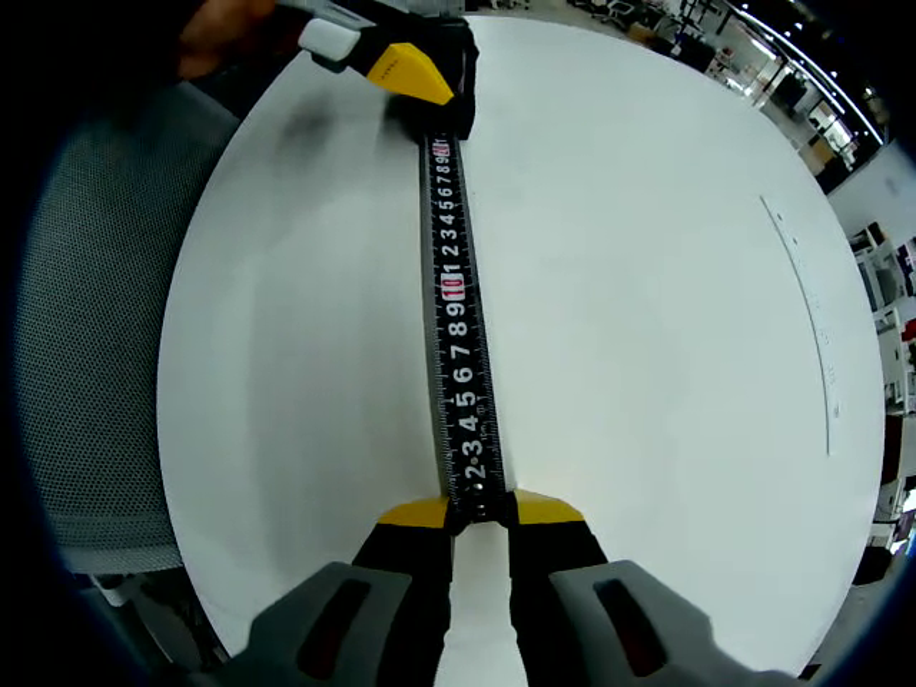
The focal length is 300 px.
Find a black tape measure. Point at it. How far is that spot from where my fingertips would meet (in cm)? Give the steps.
Where the fingertips would meet: at (479, 490), depth ≈ 12.5 cm
Black tape measure: at (460, 361), depth ≈ 12.1 cm
Ahead = object depth − fingertip depth = 12.1 − 12.5 = -0.4 cm
Right of the fingertips ≈ -0.8 cm
Down from the fingertips ≈ -5.8 cm
Total distance = √(ahead² + right² + down²) = √((-0.4)² + (-0.8)² + (-5.8)²) = 5.9 cm
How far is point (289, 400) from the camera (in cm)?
13.2
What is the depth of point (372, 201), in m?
0.159
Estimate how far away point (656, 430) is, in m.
0.136
